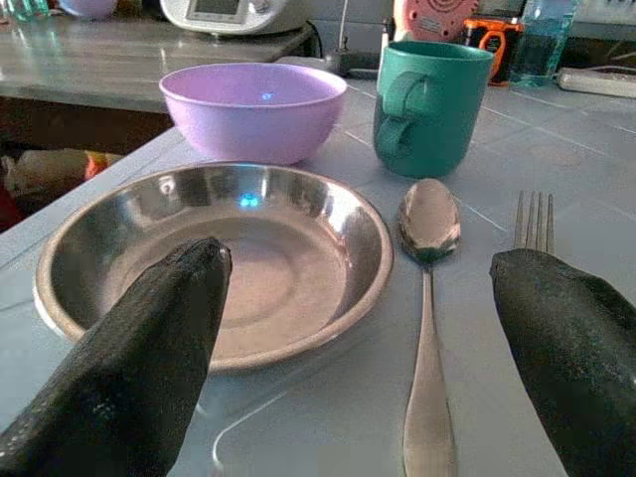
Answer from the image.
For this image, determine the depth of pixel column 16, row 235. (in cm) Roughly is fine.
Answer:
It's 24cm away.
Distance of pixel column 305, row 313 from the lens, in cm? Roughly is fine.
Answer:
Roughly 19cm from the viewpoint.
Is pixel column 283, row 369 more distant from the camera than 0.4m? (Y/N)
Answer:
N
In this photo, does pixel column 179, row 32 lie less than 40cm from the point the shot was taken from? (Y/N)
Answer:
N
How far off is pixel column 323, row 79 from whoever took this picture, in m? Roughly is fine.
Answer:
Depth: 0.35m.
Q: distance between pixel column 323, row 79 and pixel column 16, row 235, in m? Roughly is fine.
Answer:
~0.25m
